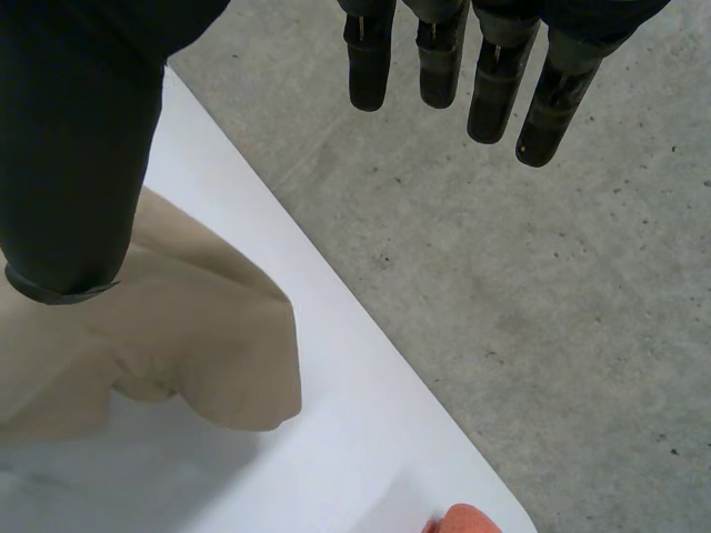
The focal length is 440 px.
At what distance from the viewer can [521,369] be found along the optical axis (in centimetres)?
61.1

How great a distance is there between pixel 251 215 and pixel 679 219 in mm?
541

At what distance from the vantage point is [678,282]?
538 mm

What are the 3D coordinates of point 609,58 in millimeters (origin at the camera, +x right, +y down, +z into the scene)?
(322, -256, 541)

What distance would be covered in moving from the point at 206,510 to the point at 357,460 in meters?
0.172

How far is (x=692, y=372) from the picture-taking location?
0.541 meters

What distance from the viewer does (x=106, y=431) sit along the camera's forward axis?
249mm

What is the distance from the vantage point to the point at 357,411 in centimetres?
46.0

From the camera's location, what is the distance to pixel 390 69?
0.636 metres

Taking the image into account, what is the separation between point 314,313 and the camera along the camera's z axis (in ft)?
1.767

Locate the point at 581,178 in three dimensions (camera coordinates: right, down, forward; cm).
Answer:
(29.8, -11.0, 56.4)

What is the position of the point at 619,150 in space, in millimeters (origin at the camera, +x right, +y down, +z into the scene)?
(337, -142, 547)

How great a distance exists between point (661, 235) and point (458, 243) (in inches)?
9.80

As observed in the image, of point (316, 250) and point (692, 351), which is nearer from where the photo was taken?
point (692, 351)

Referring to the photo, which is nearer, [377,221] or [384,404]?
[384,404]

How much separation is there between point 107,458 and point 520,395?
535 mm

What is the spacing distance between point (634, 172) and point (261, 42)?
22.74 inches

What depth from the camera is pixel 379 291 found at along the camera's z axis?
67.2 cm

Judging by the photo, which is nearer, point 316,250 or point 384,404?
point 384,404

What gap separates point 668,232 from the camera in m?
0.537

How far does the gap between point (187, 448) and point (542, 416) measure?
0.504m
